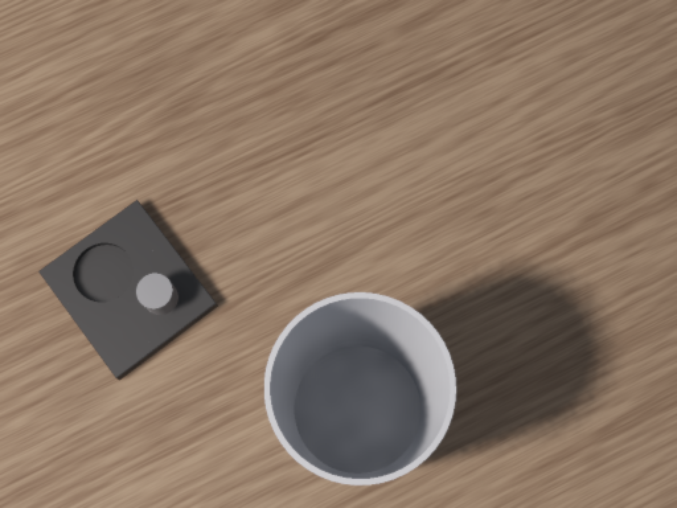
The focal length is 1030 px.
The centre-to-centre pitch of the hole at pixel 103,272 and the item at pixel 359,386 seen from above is 6.1 inches.
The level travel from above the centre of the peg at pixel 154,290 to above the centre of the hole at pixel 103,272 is 1.4 inches.
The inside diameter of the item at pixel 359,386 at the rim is 3.0 inches.
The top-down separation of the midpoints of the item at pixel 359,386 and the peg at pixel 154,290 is 4.7 inches.
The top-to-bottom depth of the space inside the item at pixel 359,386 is 4.6 inches.
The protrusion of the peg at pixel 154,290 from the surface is 0.8 inches.
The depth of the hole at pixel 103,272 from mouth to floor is 0.2 inches.
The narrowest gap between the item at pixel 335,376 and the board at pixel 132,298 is 2.2 inches.
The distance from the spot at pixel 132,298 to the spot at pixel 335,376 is 4.6 inches.
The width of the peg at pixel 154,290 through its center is 0.7 inches.
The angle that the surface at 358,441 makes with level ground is 0°.
